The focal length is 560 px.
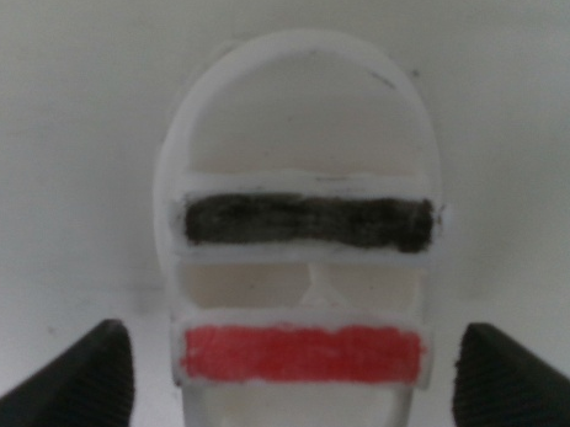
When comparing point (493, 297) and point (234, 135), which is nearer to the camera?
point (234, 135)

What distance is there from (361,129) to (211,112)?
1.22 inches

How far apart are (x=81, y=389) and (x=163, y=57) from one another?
0.235ft

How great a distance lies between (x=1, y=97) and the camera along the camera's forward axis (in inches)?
4.88

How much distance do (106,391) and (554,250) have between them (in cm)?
11.1

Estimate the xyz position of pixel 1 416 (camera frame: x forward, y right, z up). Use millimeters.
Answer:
(76, -39, -28)

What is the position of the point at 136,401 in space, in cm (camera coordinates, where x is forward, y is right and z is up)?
(15.0, -4.0, -5.1)

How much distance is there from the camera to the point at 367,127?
11.2 centimetres

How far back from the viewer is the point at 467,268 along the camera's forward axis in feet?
0.47

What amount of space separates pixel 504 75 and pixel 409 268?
5.1cm

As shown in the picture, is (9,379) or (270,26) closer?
(270,26)

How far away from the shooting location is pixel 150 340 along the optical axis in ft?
0.47

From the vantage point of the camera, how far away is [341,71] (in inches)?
4.41

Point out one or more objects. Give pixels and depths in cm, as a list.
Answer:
- shoe [299,263]: 10.7 cm

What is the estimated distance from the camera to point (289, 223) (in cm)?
10.4

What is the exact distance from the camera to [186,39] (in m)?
0.12

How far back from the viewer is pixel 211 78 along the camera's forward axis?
0.385ft
